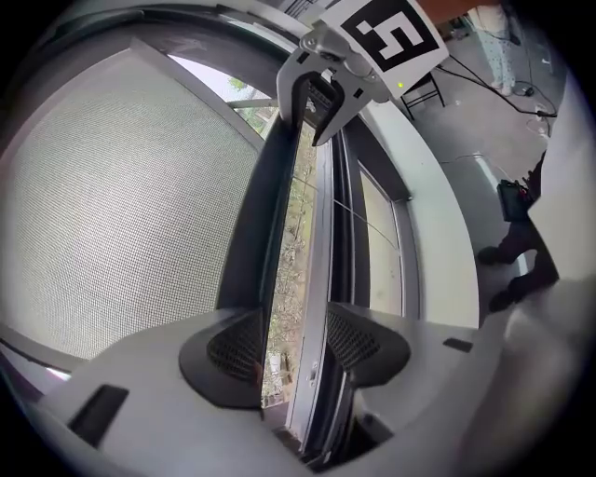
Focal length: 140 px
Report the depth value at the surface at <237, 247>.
Depth: 97 mm.

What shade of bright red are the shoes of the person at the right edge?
The shoes aren't red; they are dark, close to black.

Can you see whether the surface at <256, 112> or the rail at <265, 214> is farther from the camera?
The surface at <256, 112>, by depth.

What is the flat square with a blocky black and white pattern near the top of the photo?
It is a printed fiducial marker, the kind a camera can track.

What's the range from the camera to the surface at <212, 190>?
Approximately 355 mm.

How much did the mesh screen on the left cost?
Can't tell from a photo.

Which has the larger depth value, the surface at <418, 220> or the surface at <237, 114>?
The surface at <418, 220> sits farther back.

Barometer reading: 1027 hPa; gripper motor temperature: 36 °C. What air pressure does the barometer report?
The barometer reports 1027 hPa.

